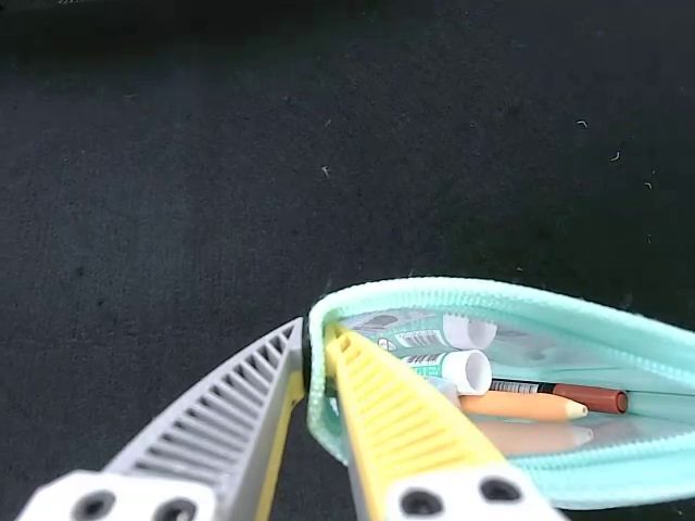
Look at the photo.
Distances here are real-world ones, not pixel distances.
- dist pixel (146, 369) to pixel (287, 115)? Answer in a sentence.
- I get 17.4 cm.
- What's the z-distance of pixel (146, 369) from the camera? Tell me briefly.
- Close to 28.6 cm.
- Pixel (390, 26) is less than 60 cm from camera, true?
- Yes
- Tell me if pixel (576, 296) is nearer to the camera than 61 cm.
- Yes
